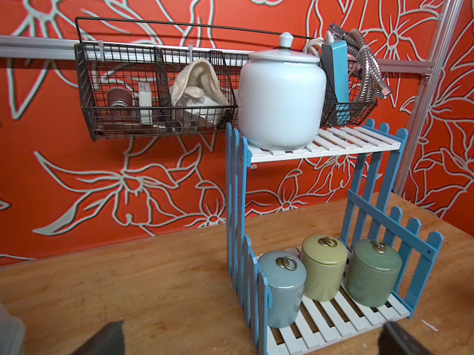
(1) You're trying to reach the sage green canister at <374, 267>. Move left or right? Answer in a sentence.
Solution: From the hand's current position, the sage green canister at <374, 267> is to the right.
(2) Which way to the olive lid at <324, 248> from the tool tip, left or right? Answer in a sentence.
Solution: With respect to the fingers, the olive lid at <324, 248> is located on the right.
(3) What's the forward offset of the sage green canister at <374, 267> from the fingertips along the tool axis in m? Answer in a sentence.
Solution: Looking down the gripper's axis, the fingertips are behind the sage green canister at <374, 267> by 0.264 m.
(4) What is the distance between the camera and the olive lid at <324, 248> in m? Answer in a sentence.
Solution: The camera sees the olive lid at <324, 248> at a depth of 0.447 m.
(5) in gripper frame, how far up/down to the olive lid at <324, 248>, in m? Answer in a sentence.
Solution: The up/down offset of the olive lid at <324, 248> from the tool axis, in the gripper's frame, is 0.202 m down.
